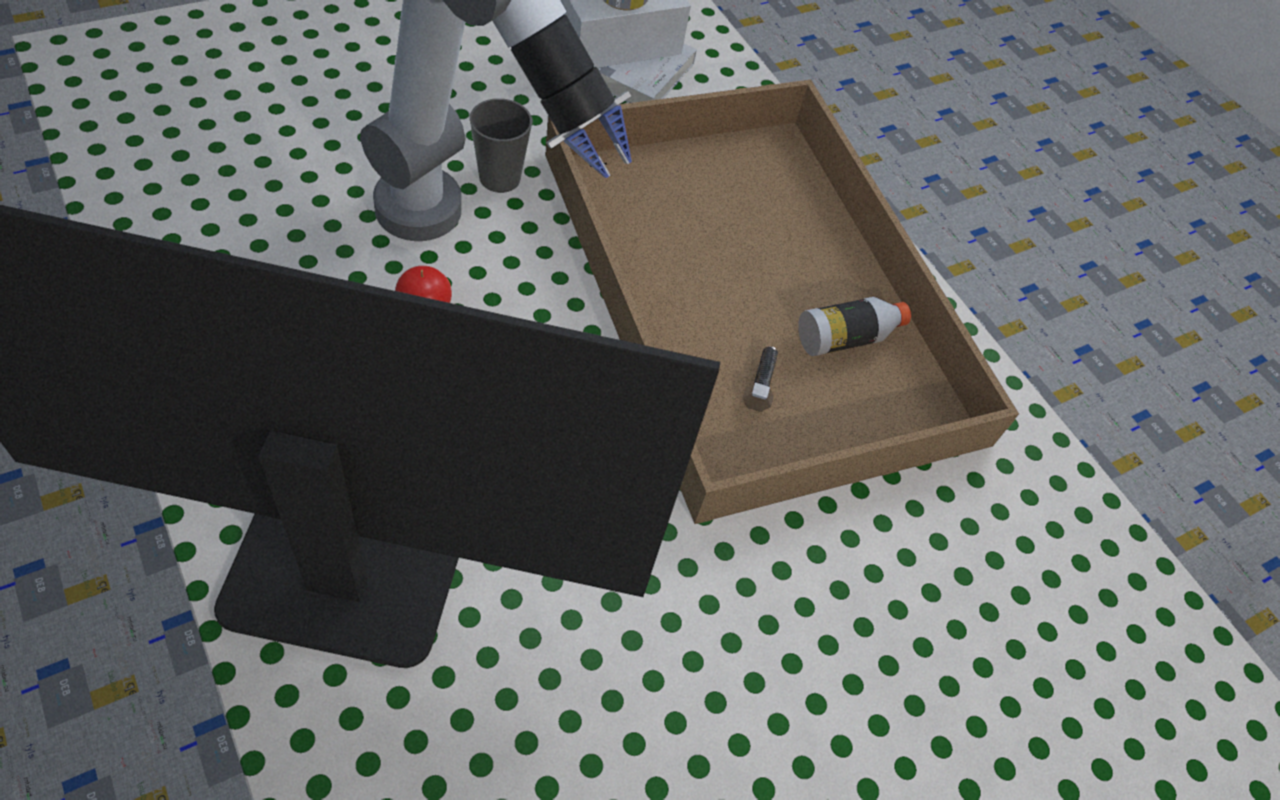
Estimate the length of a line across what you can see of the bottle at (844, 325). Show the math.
True size: about 14.7 cm
Opposite edges: (799, 335), (909, 312)
Apparent size = sqrt((909 - 799)^2 + (335 - 312)^2) = 112 px
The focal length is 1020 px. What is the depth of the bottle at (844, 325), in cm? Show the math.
Distance = focal length * true size / apparent size = 1020 * 14.7 / 112 = 133.9 cm
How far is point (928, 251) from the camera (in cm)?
252.6
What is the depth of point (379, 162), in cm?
123.6
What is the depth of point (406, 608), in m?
1.034
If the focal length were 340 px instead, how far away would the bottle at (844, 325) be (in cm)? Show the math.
Distance = focal length * true size / apparent size = 340 * 14.7 / 112 = 44.6 cm
